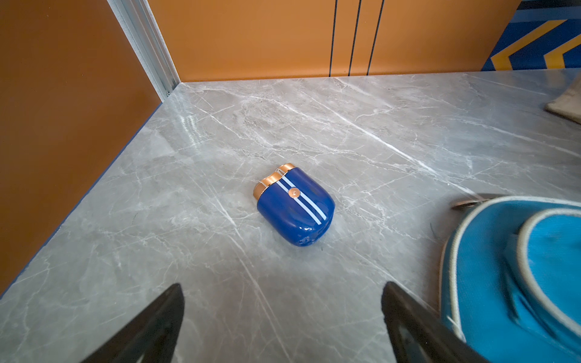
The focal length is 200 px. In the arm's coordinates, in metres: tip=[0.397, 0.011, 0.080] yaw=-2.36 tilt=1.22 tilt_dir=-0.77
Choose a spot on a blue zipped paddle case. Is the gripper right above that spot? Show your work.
Blue zipped paddle case: at (518, 267)
Spot straight below the gripper: (289, 322)
Offset right in the picture ≈ 0.131 m
Offset up in the picture ≈ 0.015 m
Picture right, in the arm's axes = (cos(yaw), sin(yaw)) = (cos(-2.36), sin(-2.36)) = (-0.710, -0.704)
Picture up, in the arm's axes = (-sin(yaw), cos(yaw)) = (0.704, -0.710)
Move = offset right × picture right + offset up × picture up = 0.131 × (-0.710, -0.704) + 0.015 × (0.704, -0.710) = (-0.082, -0.103) m
Goal = tip + move = (0.397, 0.011) + (-0.082, -0.103) = (0.315, -0.092) m
Length of the move = √((-0.082)² + (-0.103)²) = 0.132 m
Lined up (within 0.02 m)? 0.132 ≥ 0.02, so no
